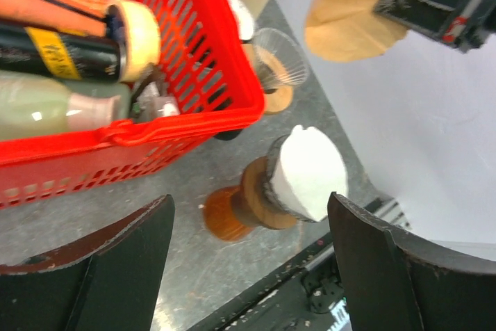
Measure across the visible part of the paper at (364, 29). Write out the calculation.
Actual span ≈ 10.1 cm
Endpoints: (305, 29), (406, 29)
Span in pixels = 406 − 305 = 101 px
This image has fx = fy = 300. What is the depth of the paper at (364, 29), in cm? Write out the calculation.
Distance = focal length × actual span ÷ span in pixels = 300 × 10.1 ÷ 101 = 30.0 cm
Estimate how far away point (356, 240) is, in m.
0.108
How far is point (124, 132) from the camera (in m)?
0.203
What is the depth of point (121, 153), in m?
0.277
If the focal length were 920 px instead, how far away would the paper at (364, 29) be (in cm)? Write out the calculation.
Distance = focal length × actual span ÷ span in pixels = 920 × 10.1 ÷ 101 = 92.0 cm
